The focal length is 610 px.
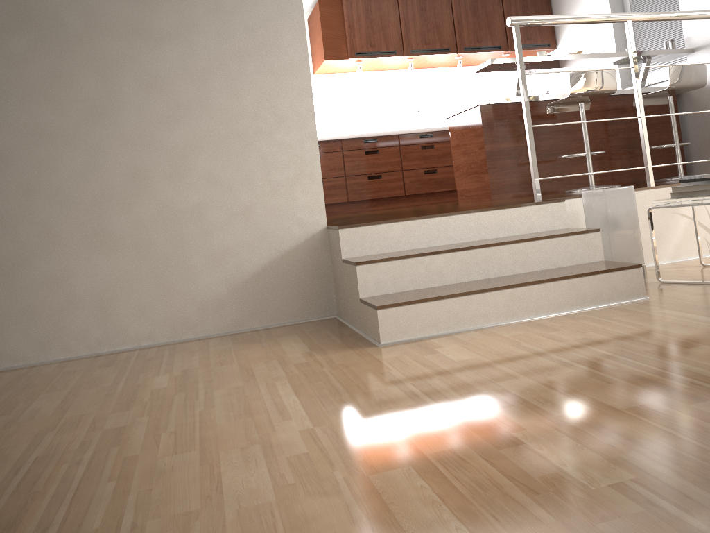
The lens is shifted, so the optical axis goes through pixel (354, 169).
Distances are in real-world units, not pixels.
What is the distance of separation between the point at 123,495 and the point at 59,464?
321mm

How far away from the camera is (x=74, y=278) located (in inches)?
108

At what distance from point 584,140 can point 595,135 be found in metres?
0.57

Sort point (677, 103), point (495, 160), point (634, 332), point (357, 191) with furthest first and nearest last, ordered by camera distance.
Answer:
point (357, 191)
point (677, 103)
point (495, 160)
point (634, 332)

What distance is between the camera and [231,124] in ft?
9.76

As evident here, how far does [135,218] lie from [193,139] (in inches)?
17.9

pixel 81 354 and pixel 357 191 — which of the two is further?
pixel 357 191

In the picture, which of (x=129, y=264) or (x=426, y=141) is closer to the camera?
(x=129, y=264)

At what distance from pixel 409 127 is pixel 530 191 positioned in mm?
2265

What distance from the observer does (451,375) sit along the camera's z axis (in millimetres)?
1837

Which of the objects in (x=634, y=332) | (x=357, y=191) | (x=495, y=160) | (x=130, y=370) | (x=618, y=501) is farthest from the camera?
(x=357, y=191)

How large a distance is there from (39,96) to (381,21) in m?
4.19

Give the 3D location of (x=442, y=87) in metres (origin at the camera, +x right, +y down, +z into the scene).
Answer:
(1.04, -0.96, 7.20)

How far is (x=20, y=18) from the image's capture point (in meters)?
2.77

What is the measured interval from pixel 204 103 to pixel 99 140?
0.51 meters

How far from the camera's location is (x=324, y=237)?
3.04 m

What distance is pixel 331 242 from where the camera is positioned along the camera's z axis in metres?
2.99

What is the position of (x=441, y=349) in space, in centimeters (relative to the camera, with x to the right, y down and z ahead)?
(31, 64, 215)

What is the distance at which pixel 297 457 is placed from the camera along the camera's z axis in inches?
53.3

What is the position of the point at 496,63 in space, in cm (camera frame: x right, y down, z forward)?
(108, -80, 461)

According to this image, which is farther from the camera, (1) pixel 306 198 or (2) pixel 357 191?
(2) pixel 357 191

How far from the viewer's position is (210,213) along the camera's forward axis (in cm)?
292

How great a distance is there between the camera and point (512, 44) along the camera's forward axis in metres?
6.76
